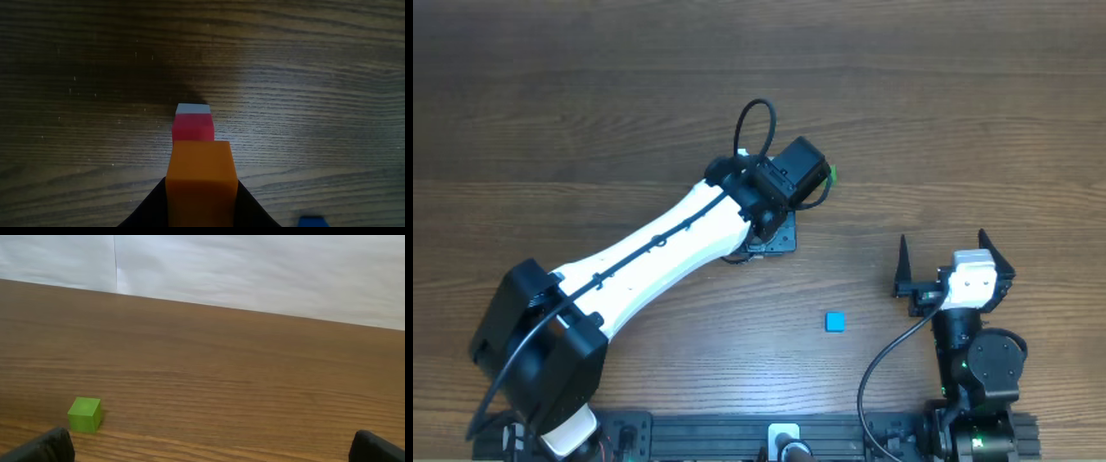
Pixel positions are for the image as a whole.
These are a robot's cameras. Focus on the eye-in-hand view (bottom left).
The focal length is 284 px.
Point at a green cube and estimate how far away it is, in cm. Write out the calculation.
Pixel: (84, 414)
Opposite edges: (83, 431), (86, 397)
Size in pixels = sqrt((86 - 83)^2 + (431 - 397)^2) = 34 px
Actual size ≈ 3.7 cm
Depth = focal length * actual size / size in pixels = 284 * 3.7 / 34 = 30.9 cm
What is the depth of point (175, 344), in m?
0.481
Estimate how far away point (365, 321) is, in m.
0.638
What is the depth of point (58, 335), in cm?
46.5
